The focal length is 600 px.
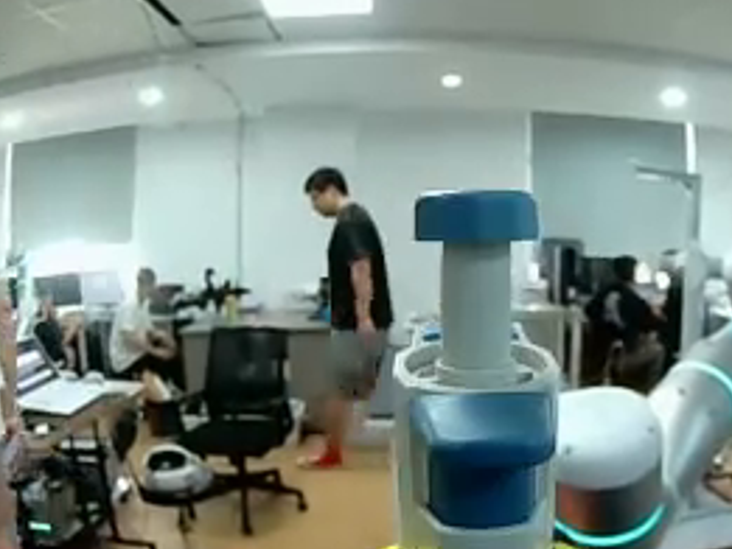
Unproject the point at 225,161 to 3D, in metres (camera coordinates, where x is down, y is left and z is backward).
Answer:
(-1.052, 1.314, -5.359)

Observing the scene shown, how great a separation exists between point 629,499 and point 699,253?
6.571 ft

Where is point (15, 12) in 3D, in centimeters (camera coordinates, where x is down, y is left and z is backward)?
(-146.1, 199.5, -265.7)

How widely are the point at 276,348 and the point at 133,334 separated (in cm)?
159.3

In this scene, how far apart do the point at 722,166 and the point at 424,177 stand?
3079 mm

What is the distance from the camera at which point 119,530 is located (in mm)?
2466

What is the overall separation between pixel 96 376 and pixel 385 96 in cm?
343.5

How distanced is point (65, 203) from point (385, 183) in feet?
10.551

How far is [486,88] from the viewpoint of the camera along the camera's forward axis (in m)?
4.540

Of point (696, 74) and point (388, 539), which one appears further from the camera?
point (696, 74)

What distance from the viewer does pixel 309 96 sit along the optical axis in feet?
15.819

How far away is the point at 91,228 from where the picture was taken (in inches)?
214.16

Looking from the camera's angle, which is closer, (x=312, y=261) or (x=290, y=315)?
(x=290, y=315)

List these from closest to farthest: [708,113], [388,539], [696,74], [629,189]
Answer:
[388,539] < [696,74] < [708,113] < [629,189]

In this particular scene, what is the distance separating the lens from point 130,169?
542.2 cm

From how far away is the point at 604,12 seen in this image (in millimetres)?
3053

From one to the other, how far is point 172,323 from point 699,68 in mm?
4369

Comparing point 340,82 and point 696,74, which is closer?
point 696,74

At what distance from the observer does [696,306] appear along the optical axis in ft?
7.047

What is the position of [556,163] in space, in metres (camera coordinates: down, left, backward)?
(-1.061, -1.752, -5.311)

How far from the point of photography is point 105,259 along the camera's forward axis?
5427 millimetres

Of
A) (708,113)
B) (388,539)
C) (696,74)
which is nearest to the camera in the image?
(388,539)

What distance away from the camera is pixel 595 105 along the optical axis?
15.751ft
